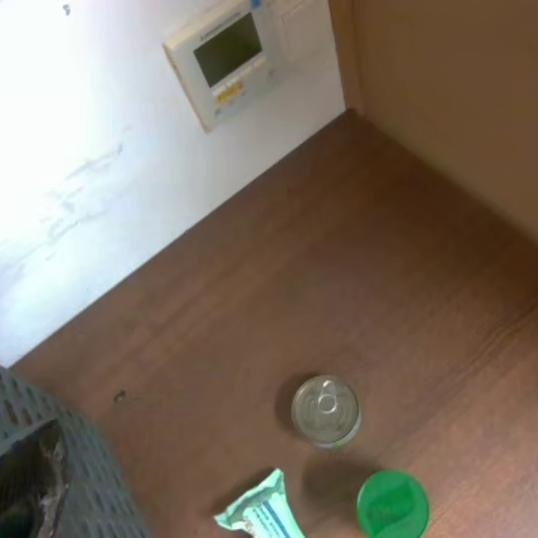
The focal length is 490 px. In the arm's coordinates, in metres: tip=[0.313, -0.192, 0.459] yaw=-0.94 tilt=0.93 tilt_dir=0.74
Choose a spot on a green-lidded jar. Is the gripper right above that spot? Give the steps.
Green-lidded jar: at (393, 513)
Spot straight below the gripper: (383, 511)
Error right in the picture ~ 0.009 m
Error up in the picture ~ -0.001 m
Picture right, in the arm's axes = (cos(yaw), sin(yaw)) = (cos(-0.94), sin(-0.94)) = (0.590, -0.808)
Picture up, in the arm's axes = (-sin(yaw), cos(yaw)) = (0.808, 0.590)
Move = error right * picture right + error up * picture up = 0.009 * (0.590, -0.808) + (-0.001) * (0.808, 0.590) = (0.005, -0.008) m
Goal = tip + move = (0.313, -0.192) + (0.005, -0.008) = (0.318, -0.200) m
Distance to move = sqrt(0.005**2 + (-0.008)**2) = 0.009 m
Lined up (within 0.02 m)? 0.009 < 0.02, so yes
